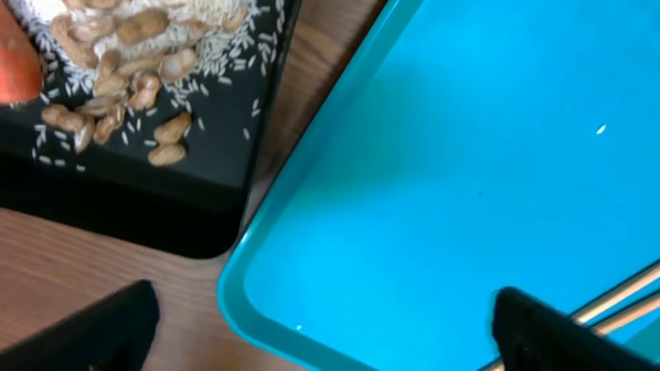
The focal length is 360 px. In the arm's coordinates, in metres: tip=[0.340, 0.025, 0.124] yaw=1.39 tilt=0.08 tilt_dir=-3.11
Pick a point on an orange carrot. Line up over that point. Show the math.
Orange carrot: pixel (8, 76)
Spot straight below the gripper: (329, 150)
Error right in the picture ≈ -0.158 m
Error up in the picture ≈ 0.044 m
Picture right, in the arm's axes = (cos(yaw), sin(yaw)) = (cos(1.39), sin(1.39)) = (0.180, 0.984)
Picture up, in the arm's axes = (-sin(yaw), cos(yaw)) = (-0.984, 0.180)
Move = error right · picture right + error up · picture up = -0.158 · (0.180, 0.984) + 0.044 · (-0.984, 0.180) = (-0.072, -0.148) m
Goal = tip + move = (0.340, 0.025) + (-0.072, -0.148) = (0.268, -0.123) m
Length of the move = √((-0.072)² + (-0.148)²) = 0.165 m
Already lined up (within 0.02 m)? 0.165 ≥ 0.02, so no
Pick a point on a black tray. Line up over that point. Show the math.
Black tray: pixel (169, 209)
Spot straight below the gripper: (329, 150)
Error right in the picture ≈ -0.101 m
Error up in the picture ≈ -0.040 m
Picture right, in the arm's axes = (cos(yaw), sin(yaw)) = (cos(1.39), sin(1.39)) = (0.180, 0.984)
Picture up, in the arm's axes = (-sin(yaw), cos(yaw)) = (-0.984, 0.180)
Move = error right · picture right + error up · picture up = -0.101 · (0.180, 0.984) + (-0.040) · (-0.984, 0.180) = (0.021, -0.107) m
Goal = tip + move = (0.340, 0.025) + (0.021, -0.107) = (0.361, -0.082) m
Length of the move = √(0.021² + (-0.107)²) = 0.109 m
Already lined up (within 0.02 m)? 0.109 ≥ 0.02, so no
